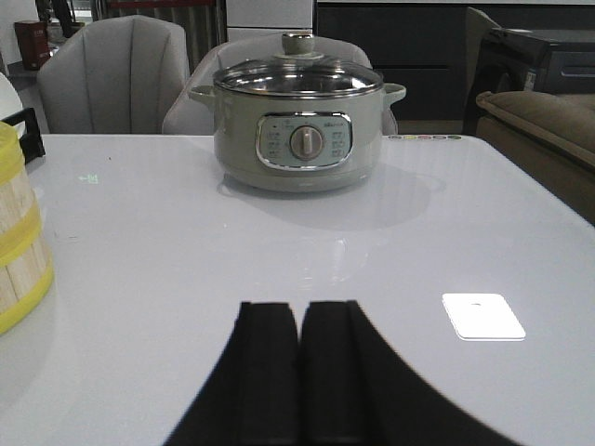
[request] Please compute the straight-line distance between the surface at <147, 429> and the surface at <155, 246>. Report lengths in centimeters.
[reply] 23.6
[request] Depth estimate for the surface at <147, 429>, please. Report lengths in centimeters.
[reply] 29.6
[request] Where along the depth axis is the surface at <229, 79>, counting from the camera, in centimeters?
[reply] 60.9
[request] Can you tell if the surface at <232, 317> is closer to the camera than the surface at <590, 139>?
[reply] Yes.
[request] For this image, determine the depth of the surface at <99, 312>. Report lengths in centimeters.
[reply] 40.1
